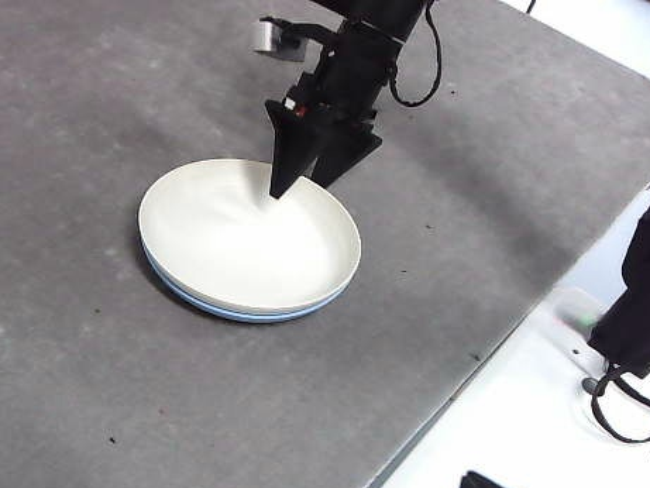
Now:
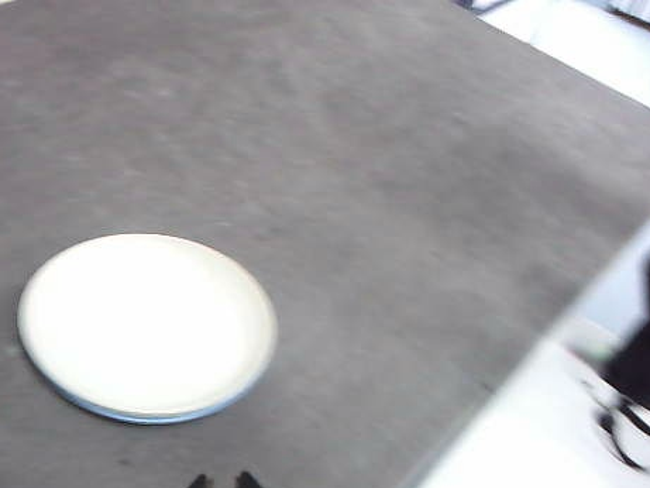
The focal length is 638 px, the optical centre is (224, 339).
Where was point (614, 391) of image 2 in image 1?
[603, 359]
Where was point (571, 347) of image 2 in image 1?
[560, 315]
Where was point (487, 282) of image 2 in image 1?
[477, 253]
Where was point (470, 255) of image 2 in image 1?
[460, 226]
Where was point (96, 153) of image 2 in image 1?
[83, 126]
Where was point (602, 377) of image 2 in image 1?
[590, 344]
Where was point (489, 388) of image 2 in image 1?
[477, 357]
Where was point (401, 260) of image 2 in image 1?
[391, 231]
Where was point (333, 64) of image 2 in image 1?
hidden
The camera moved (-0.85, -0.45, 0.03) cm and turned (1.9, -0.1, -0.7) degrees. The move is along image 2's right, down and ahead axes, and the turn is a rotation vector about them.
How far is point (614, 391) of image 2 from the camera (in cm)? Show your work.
In image 1: (603, 359)
Lens distortion: small
With the camera's turn undone = (603, 359) rotated by (-1.9, 0.1, 0.7) degrees = (605, 385)
Shift in x = 605 - 614 = -9 px, too small to triangulate
Depth by eye ~ 58.1 cm
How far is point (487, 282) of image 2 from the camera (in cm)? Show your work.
In image 1: (477, 253)
Lens distortion: small
With the camera's turn undone = (477, 253) rotated by (-1.9, 0.1, 0.7) degrees = (478, 277)
Shift in x = 478 - 487 = -9 px, too small to triangulate
Depth by eye ~ 64.9 cm
